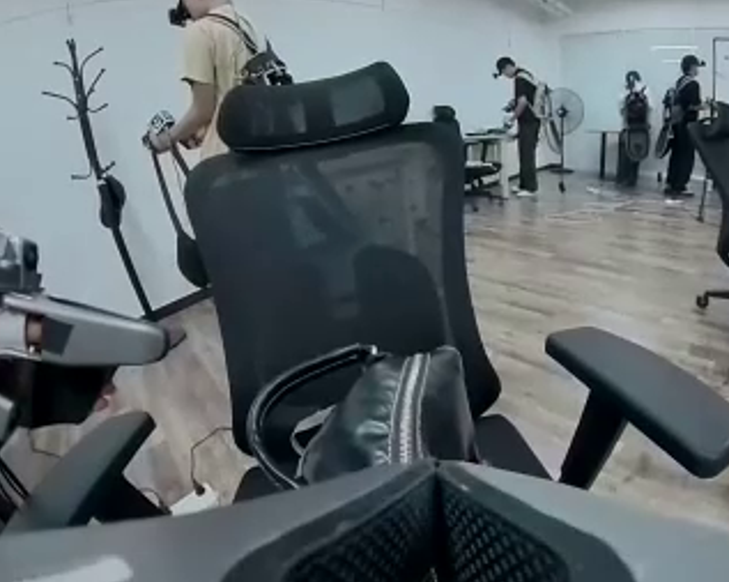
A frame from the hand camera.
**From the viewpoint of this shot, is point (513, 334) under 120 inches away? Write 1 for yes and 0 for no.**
1

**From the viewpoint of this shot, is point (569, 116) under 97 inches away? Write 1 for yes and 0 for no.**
0

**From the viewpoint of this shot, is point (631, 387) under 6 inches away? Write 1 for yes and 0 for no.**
0

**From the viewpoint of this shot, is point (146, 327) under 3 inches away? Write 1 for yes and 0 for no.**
0

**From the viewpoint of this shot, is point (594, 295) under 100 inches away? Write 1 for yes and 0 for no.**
1

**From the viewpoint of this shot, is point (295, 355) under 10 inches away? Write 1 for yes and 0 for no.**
0

